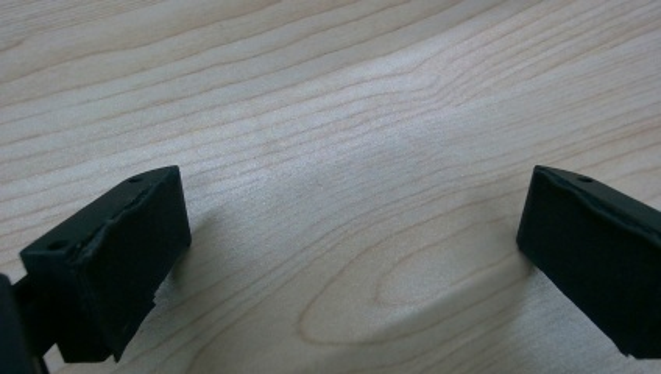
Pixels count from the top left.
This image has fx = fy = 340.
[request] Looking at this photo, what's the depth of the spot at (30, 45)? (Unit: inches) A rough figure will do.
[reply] 5 inches
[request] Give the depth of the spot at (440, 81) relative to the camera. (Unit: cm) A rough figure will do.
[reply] 12 centimeters
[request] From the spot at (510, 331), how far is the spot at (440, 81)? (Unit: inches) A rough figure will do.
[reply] 3 inches
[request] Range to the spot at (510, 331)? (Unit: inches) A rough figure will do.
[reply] 3 inches
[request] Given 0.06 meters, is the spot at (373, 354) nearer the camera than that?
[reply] No
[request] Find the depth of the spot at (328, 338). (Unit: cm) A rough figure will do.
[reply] 8 centimeters
